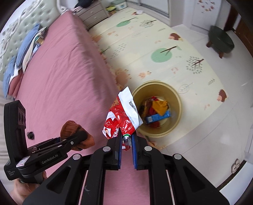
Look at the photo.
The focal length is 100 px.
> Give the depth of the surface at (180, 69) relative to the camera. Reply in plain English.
It's about 68.6 centimetres away.
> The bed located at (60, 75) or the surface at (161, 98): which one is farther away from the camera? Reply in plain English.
My answer is the surface at (161, 98).
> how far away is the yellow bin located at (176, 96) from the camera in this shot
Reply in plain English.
Roughly 44.0 centimetres.
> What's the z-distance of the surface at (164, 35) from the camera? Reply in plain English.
It's 75.7 centimetres away.
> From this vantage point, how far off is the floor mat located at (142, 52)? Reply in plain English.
79.7 centimetres, roughly.
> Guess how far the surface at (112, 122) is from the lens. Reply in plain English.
The surface at (112, 122) sits about 12.8 centimetres away.
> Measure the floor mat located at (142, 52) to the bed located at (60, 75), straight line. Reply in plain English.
I'd say 73.4 centimetres.
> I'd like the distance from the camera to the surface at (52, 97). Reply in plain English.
About 34.0 centimetres.
